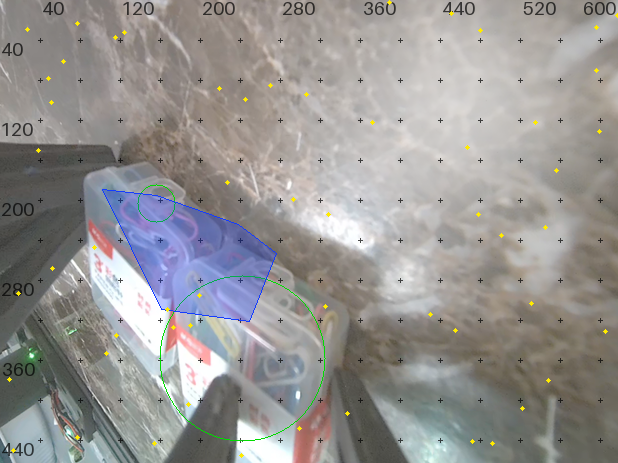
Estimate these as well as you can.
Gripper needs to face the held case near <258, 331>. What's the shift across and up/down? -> left 0.7 cm; up 2.0 cm
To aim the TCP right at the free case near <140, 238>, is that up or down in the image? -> up
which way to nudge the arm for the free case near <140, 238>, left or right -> left
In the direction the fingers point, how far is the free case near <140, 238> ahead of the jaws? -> 3.1 cm
